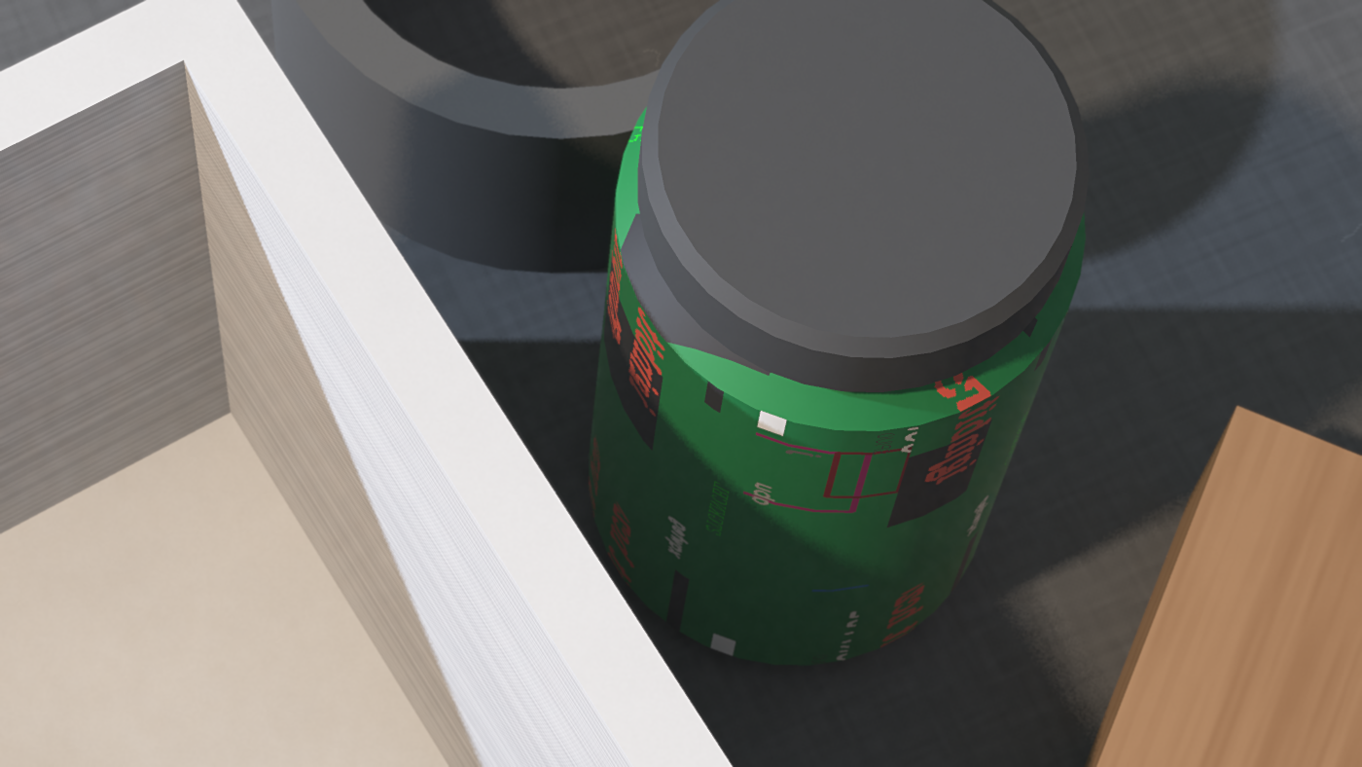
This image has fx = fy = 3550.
For this image, is the camera closer to the surface at [526, 166] or not, when compared with the surface at [820, 103]? (Y/N)
N
Give me the range from the camera to the jar at [829, 314].
46 cm
How far away from the viewer does the surface at [728, 430] sit?
48 cm
Could you tell me how far apart the surface at [378, 76] and the jar at [829, 314] really are?
12 cm
Compare the depth of the surface at [585, 225] and the surface at [443, 450]. Which is farther?
the surface at [585, 225]
I need the actual distance from the surface at [526, 166] to the surface at [443, 450], not the on-screen one.
12 cm
